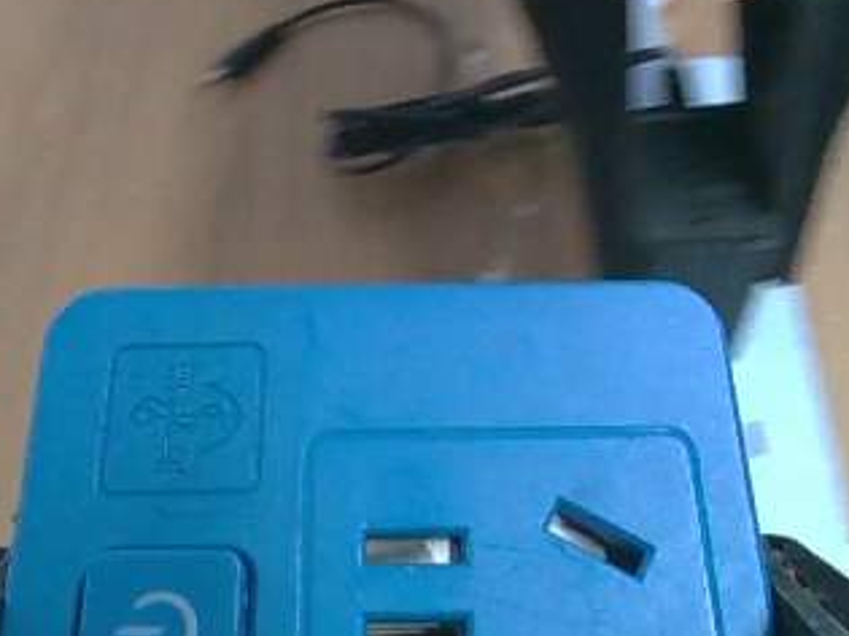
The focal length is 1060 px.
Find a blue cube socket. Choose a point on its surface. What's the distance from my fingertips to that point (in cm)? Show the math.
Where the fingertips would meet: pixel (392, 611), depth ≈ 9.5 cm
Blue cube socket: pixel (384, 583), depth ≈ 8.0 cm
Forward = object depth - fingertip depth = 8.0 - 9.5 = -1.5 cm
Right of the fingertips ≈ -0.1 cm
Down from the fingertips ≈ -0.8 cm
Total distance = √(forward² + right² + down²) = √((-1.5)² + (-0.1)² + (-0.8)²) = 1.7 cm
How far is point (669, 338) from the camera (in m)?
0.09
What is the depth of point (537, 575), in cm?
8.0
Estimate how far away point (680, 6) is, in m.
0.33
